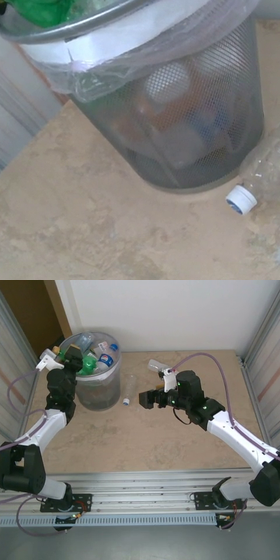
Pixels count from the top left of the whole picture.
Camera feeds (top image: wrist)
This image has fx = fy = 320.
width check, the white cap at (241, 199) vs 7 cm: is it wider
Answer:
no
